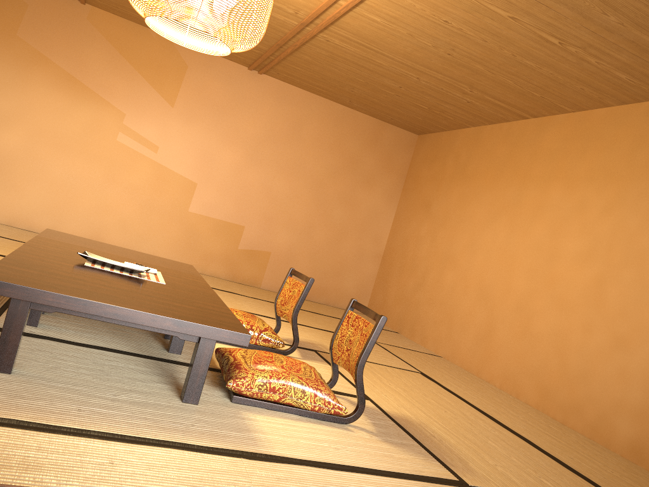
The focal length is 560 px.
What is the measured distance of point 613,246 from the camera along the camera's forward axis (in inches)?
164

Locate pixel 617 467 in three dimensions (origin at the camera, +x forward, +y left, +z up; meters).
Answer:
(3.38, -1.76, -1.28)

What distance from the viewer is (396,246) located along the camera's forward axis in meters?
7.25

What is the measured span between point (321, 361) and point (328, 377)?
1.28ft

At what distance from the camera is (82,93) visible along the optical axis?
607 cm

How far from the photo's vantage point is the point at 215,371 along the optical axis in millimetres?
2900

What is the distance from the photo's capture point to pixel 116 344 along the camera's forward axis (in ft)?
9.40

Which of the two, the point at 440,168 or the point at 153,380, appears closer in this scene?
the point at 153,380

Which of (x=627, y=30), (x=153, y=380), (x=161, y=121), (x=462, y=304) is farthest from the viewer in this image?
(x=161, y=121)

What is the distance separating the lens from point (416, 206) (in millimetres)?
7057

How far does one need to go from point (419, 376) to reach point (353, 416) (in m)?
1.83

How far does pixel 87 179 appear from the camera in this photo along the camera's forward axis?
244 inches

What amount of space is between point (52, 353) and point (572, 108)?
4.42 meters

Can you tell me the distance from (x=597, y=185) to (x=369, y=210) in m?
3.32

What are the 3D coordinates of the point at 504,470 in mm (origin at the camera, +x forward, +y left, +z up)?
(2681, -857, -1027)

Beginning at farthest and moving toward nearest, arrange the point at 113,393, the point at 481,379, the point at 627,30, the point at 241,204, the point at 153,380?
the point at 241,204 → the point at 481,379 → the point at 627,30 → the point at 153,380 → the point at 113,393

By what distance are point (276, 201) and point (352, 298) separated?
4.04 metres

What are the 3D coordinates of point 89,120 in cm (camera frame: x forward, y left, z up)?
(612, 257, 146)

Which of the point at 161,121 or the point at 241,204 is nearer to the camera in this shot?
the point at 161,121

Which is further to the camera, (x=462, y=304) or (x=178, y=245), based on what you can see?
(x=178, y=245)

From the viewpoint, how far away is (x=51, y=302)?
78.9 inches

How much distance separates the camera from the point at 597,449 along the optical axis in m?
3.68

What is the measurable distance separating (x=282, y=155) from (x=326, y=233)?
1135 millimetres
